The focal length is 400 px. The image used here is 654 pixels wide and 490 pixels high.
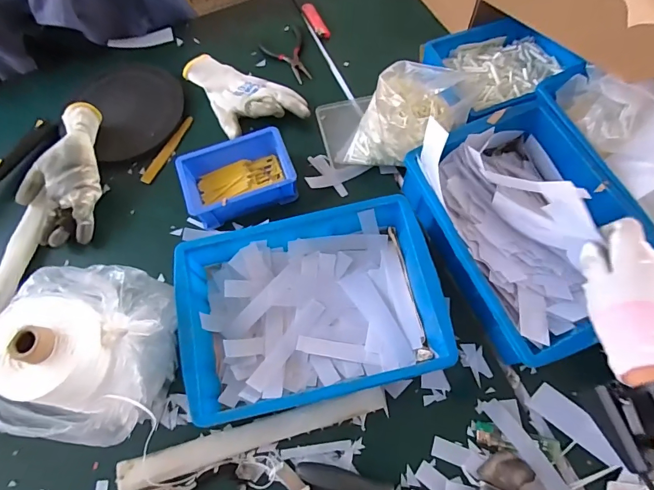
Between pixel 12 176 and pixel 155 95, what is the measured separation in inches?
9.51

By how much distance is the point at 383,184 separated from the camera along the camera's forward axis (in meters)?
0.578

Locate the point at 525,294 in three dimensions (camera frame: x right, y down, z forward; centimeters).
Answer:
(21.2, 5.4, 42.7)

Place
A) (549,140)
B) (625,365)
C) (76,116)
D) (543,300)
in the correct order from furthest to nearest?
(76,116), (549,140), (543,300), (625,365)

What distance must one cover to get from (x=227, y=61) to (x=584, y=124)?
1.771ft

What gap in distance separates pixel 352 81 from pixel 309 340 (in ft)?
1.362

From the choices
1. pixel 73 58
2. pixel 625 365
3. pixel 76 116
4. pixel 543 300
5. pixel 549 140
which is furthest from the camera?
pixel 73 58

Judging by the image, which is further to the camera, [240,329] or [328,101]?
[328,101]

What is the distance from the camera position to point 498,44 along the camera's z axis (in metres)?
0.620

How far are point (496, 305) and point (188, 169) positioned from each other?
1.411ft

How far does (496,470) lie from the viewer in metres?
0.414

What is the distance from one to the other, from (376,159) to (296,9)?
0.353 m

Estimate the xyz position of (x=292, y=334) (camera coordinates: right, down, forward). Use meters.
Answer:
(-0.040, 0.106, 0.467)

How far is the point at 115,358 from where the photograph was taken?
38.2 cm

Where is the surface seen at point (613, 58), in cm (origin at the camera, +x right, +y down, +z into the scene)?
(31.2, -20.3, 44.4)

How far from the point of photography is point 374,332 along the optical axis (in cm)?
46.9

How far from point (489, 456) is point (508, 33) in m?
0.605

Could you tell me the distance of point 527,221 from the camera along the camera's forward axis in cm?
42.4

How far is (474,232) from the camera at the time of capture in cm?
44.8

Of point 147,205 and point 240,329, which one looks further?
point 147,205

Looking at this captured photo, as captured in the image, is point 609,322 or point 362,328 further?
point 362,328

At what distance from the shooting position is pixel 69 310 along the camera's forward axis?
0.361 m

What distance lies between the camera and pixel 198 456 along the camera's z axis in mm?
440
